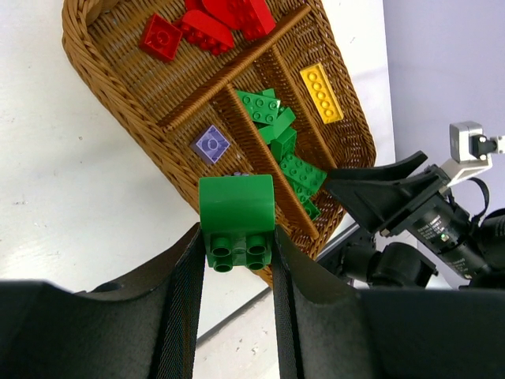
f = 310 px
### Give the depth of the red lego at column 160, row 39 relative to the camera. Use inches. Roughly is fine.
12 inches

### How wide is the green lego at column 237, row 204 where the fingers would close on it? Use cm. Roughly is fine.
3 centimetres

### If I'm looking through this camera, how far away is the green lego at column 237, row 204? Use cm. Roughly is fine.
13 centimetres

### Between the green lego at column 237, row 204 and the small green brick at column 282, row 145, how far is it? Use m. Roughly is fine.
0.29 metres

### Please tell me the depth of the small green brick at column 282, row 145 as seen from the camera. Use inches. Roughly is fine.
16 inches

